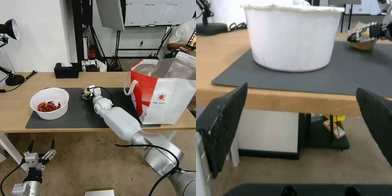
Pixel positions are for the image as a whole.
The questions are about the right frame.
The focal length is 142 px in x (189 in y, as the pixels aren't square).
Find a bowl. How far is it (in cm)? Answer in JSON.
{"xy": [290, 36], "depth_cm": 26.6}
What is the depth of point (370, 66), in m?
0.361
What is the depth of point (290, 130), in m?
1.070
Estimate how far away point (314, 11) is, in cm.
25.3
